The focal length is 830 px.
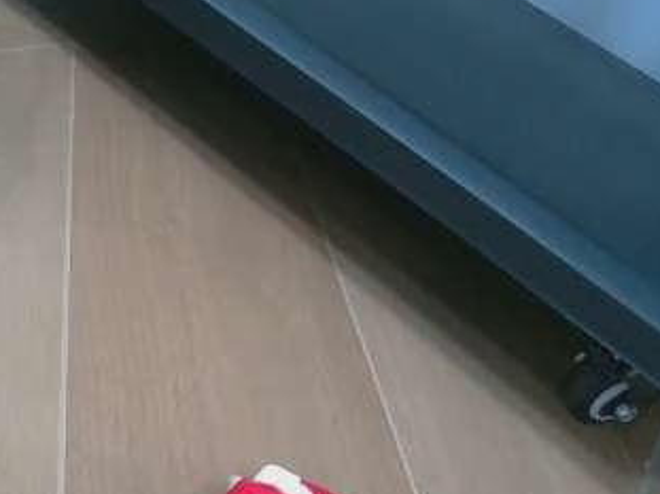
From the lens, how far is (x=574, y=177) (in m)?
0.436

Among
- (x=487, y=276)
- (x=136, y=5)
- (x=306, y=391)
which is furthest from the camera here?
(x=136, y=5)

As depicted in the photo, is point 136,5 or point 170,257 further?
point 136,5

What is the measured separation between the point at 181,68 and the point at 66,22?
7.8cm

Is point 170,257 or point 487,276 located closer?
point 170,257

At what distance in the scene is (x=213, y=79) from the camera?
559 millimetres

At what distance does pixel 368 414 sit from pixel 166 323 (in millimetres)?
94

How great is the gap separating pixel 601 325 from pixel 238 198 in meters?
0.194

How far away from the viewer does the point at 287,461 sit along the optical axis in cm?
30.7

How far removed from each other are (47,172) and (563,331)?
300 millimetres

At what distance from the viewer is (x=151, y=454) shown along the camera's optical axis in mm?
278

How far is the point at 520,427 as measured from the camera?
0.399 m

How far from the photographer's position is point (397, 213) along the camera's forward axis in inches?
20.53

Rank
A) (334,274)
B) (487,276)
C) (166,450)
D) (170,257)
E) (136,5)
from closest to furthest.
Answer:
(166,450)
(170,257)
(334,274)
(487,276)
(136,5)

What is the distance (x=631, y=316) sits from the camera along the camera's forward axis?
1.136 feet

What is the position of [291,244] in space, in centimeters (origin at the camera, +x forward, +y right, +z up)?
(43.4, -2.1, 0.1)

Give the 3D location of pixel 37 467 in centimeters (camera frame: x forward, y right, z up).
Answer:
(25.0, -9.3, -7.0)

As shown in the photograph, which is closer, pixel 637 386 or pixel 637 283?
pixel 637 283

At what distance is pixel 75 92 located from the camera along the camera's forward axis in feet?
1.510

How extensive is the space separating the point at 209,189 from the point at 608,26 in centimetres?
48.8

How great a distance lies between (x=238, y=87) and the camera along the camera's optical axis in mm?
567

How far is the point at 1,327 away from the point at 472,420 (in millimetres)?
212

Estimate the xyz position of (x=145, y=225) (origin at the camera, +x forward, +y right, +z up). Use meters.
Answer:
(0.388, -0.087, 0.010)
